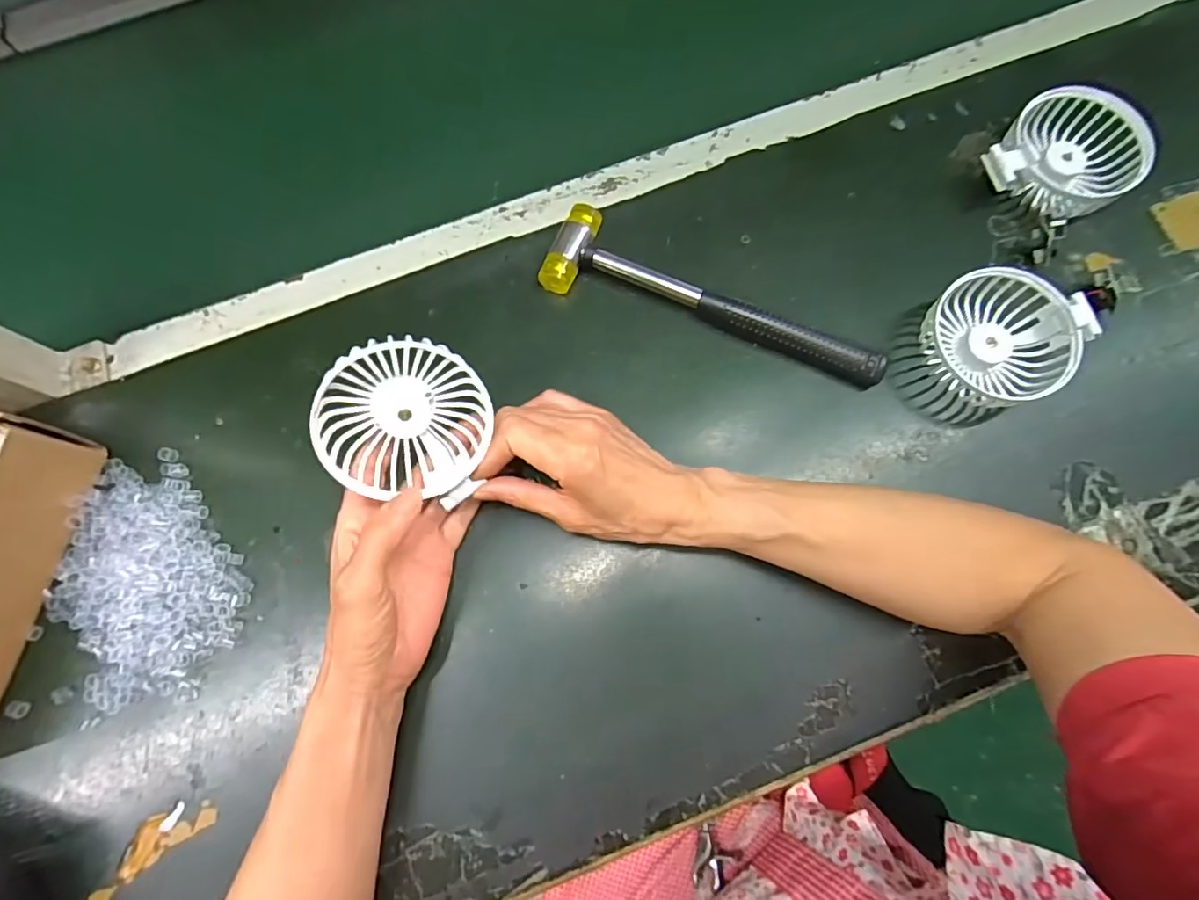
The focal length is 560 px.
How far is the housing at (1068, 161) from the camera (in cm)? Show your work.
Edges: (1126, 99), (1028, 208)
Actual size ≈ 10.6 cm
Apparent size = √((1126 - 1028)² + (208 - 99)²) = 147 px
Distance from the camera = focal length × actual size / apparent size = 560 × 10.6 / 147 = 40.4 cm
